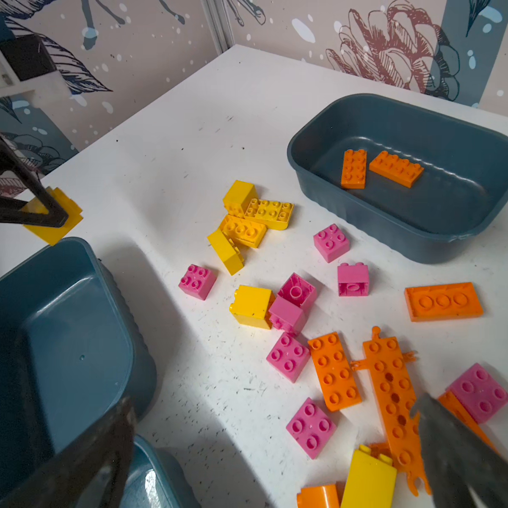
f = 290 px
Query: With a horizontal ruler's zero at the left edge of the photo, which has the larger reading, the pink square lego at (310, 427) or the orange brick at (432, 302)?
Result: the orange brick
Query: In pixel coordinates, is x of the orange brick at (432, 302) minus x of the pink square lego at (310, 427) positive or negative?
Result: positive
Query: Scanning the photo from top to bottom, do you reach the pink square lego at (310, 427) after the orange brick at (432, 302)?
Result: yes
